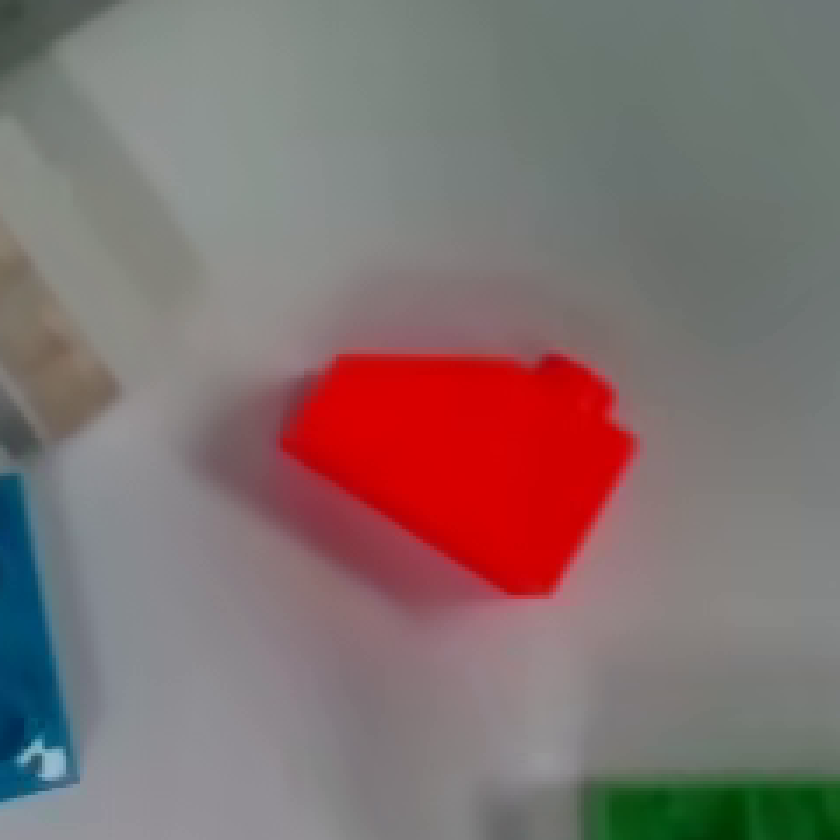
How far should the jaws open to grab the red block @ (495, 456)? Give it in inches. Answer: 0.8
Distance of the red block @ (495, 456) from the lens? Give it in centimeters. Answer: 21.3
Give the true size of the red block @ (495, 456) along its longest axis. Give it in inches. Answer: 1.2
